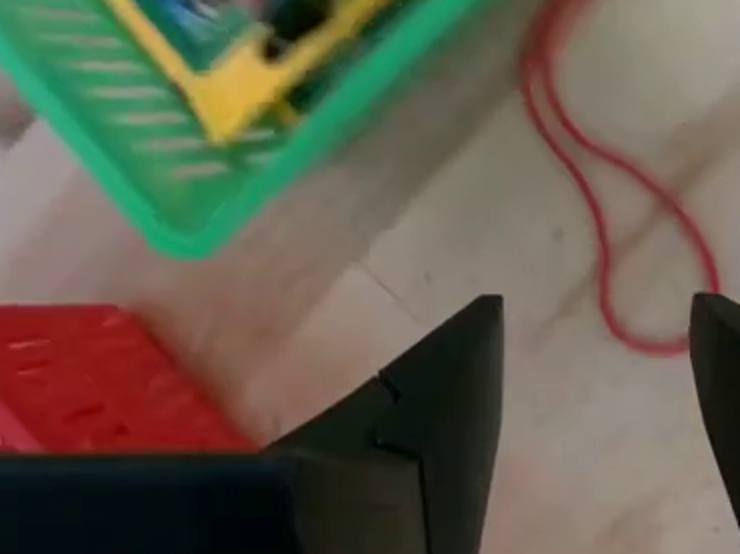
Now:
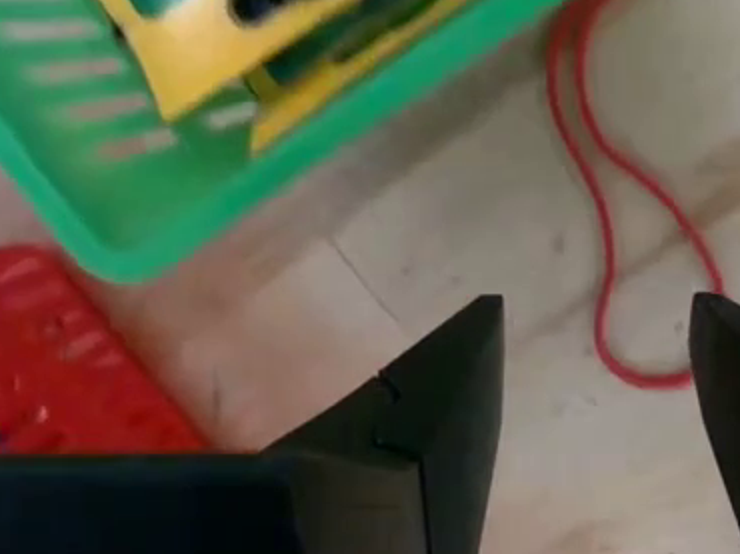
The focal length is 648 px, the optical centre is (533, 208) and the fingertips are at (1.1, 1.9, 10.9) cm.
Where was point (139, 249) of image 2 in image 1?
[199, 233]
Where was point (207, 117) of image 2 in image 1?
[249, 155]
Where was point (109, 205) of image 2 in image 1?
[176, 207]
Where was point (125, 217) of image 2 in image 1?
[188, 215]
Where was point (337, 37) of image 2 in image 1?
[338, 64]
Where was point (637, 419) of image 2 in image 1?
[655, 388]
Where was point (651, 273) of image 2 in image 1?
[642, 248]
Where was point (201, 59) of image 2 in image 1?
[239, 93]
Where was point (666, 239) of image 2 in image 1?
[650, 215]
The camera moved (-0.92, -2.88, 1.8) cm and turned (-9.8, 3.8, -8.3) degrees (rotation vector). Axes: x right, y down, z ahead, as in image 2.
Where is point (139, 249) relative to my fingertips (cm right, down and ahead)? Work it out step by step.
Match in image 1: (199, 233)
Lens distortion: small
Without the rotation = (199, 233) rotated by (9.8, -3.8, 8.3) degrees = (145, 66)
Disparity in y = 66 − 249 = -183 px
Pixels from centre = 66 − 208 = -142 px
Depth = (focal length × move down − pixels from centre × move ahead) ÷ disparity = (648 × (-2.88) − (-142) × 1.8) ÷ (-183) = (-1866.24 − (-255.6)) ÷ (-183) = -1610.64 ÷ (-183) = 8.8 cm
Right of the camera = (x − centre x) × depth ÷ focal length = (139 − 533) × 8.8 ÷ 648 = -5.4 cm
Down from the camera = (y − centre y) × depth ÷ focal length = (249 − 208) × 8.8 ÷ 648 = 0.6 cm
Offset = (right, down, depth) − fingertips = (-5.4, 0.6, 8.8) − (1.1, 1.9, 10.9) = (-6.5, -1.3, -2.1) cm
Is that point where the fingertips would close? no
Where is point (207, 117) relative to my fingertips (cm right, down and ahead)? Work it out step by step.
Match in image 1: (249, 155)
Lens distortion: small
Without the rotation = (249, 155) rotated by (9.8, -3.8, 8.3) degrees = (205, -10)
Disparity in y = -10 − 117 = -127 px
Pixels from centre = -10 − 208 = -218 px
Depth = (focal length × move down − pixels from centre × move ahead) ÷ disparity = (648 × (-2.88) − (-218) × 1.8) ÷ (-127) = (-1866.24 − (-392.4)) ÷ (-127) = -1473.84 ÷ (-127) = 11.6 cm
Right of the camera = (x − centre x) × depth ÷ focal length = (207 − 533) × 11.6 ÷ 648 = -5.8 cm
Down from the camera = (y − centre y) × depth ÷ focal length = (117 − 208) × 11.6 ÷ 648 = -1.6 cm
Offset = (right, down, depth) − fingertips = (-5.8, -1.6, 11.6) − (1.1, 1.9, 10.9) = (-6.9, -3.5, 0.7) cm
Is that point where the fingertips would close? no
